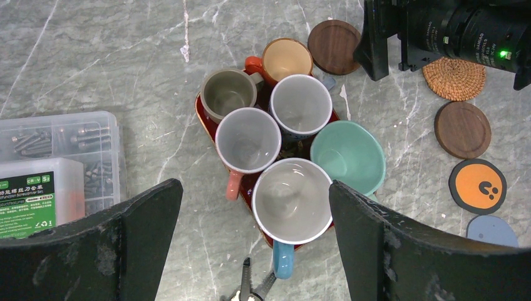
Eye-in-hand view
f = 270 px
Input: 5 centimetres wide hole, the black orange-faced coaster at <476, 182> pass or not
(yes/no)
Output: no
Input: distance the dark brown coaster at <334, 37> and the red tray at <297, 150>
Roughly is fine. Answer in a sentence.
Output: The actual distance between the dark brown coaster at <334, 37> and the red tray at <297, 150> is close to 19 centimetres.
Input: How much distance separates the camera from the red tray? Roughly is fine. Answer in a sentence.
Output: The camera is separated from the red tray by 37 centimetres.
